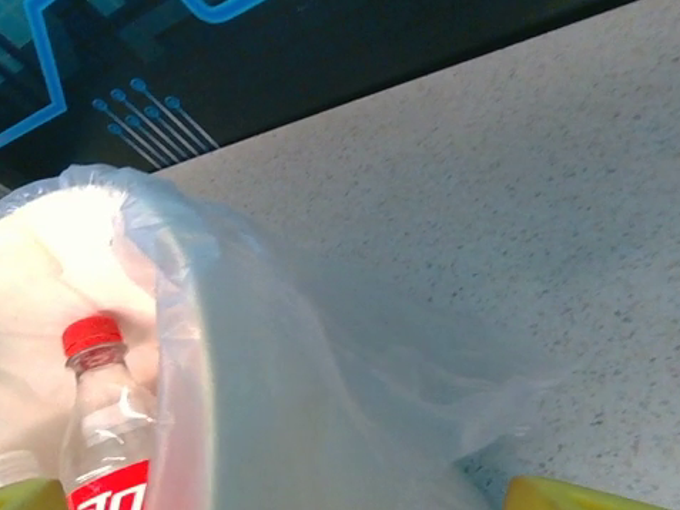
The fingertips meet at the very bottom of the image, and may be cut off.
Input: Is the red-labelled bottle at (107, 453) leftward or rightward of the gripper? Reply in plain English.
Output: Confirmed: left.
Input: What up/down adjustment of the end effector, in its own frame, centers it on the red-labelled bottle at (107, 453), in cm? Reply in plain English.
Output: It's 10.6 centimetres down in the gripper's frame.
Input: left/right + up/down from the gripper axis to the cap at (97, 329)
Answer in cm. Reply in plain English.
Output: Shift 9.4 centimetres to the left and 6.9 centimetres down.
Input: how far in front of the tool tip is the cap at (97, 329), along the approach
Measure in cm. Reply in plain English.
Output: 18.3 centimetres.
